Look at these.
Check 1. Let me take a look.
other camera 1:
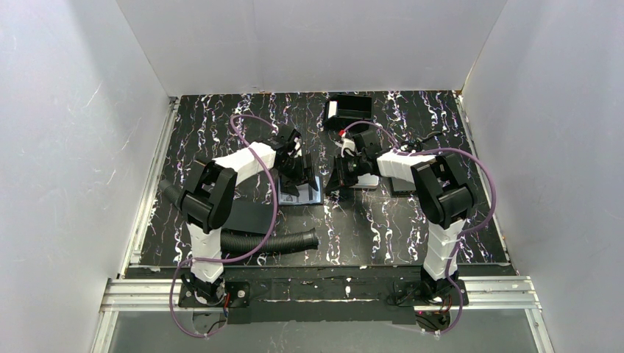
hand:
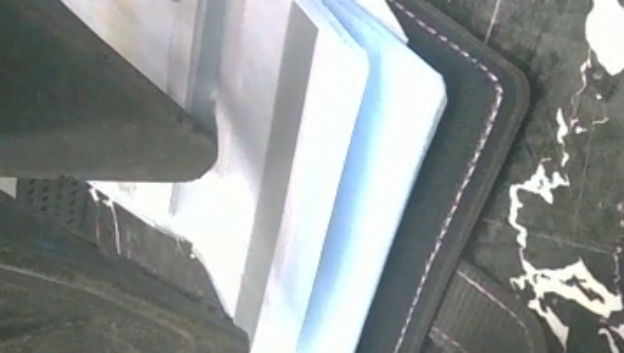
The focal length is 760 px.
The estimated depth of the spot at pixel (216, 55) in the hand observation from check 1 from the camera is 18.2 cm.
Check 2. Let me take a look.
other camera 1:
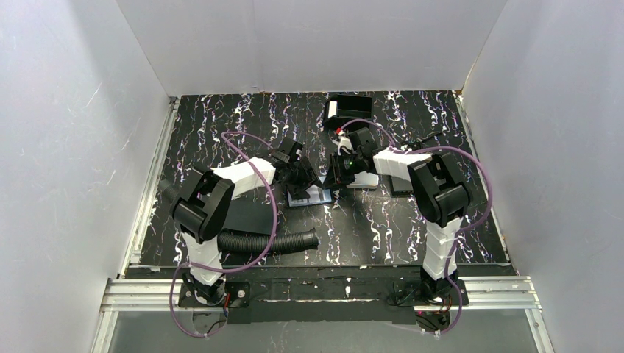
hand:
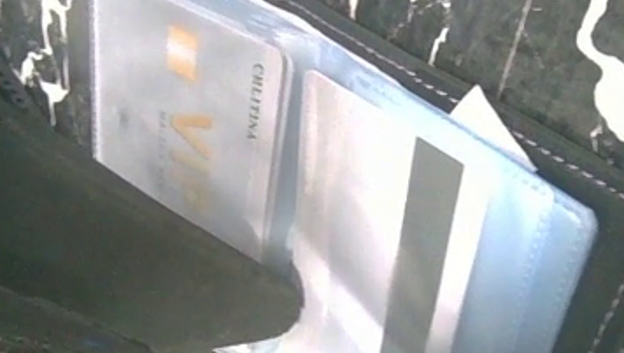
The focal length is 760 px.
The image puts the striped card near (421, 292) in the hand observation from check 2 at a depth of 15.3 cm.
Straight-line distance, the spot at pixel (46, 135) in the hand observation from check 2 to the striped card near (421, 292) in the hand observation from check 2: 9.0 cm.
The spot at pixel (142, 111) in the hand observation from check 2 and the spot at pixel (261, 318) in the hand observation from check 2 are 6.0 cm apart.
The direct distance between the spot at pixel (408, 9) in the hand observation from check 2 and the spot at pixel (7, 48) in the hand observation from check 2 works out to 20.4 cm.
